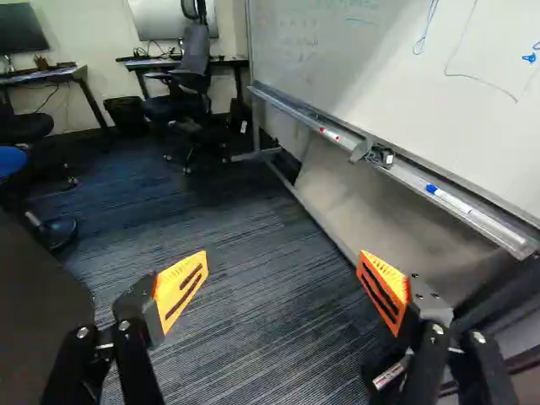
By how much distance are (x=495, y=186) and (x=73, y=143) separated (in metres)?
3.521

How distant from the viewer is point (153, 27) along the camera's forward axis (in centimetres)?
202.7

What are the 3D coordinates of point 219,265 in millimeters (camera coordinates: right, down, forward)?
(-332, 313, 1156)

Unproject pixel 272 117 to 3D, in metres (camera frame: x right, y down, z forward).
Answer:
(-0.058, -1.008, 2.163)

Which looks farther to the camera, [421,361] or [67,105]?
[67,105]

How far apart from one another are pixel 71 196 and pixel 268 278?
1756mm

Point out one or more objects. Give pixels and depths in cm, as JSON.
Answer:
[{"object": "large whiteboard", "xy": [370, 85], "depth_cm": 69.1}]

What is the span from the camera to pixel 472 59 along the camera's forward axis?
441 millimetres

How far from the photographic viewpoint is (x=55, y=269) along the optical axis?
771 mm

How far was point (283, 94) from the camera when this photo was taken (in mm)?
1213

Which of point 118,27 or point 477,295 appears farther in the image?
point 118,27

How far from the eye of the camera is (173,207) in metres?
1.511

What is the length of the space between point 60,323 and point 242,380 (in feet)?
2.310

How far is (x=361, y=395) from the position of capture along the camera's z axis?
2.485ft

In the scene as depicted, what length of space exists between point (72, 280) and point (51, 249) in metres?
0.475

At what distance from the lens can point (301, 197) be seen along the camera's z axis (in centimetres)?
151.6

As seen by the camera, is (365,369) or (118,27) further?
(118,27)

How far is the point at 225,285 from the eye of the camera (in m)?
1.066
